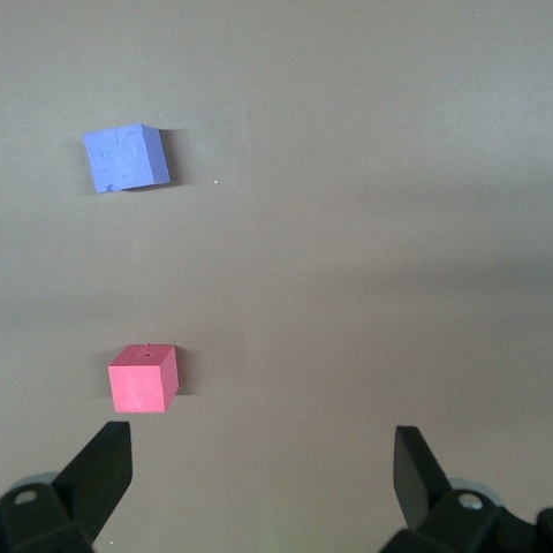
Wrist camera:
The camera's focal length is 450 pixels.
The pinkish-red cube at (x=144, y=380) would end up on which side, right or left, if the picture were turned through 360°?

Left

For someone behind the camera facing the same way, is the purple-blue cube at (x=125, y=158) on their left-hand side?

Yes

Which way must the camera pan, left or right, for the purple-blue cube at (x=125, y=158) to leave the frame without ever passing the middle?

Right

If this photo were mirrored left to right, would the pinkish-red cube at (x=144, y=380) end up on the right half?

Yes

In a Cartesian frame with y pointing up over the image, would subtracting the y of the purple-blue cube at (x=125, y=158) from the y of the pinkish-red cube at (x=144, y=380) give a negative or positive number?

Negative

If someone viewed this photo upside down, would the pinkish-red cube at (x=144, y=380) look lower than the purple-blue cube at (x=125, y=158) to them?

No

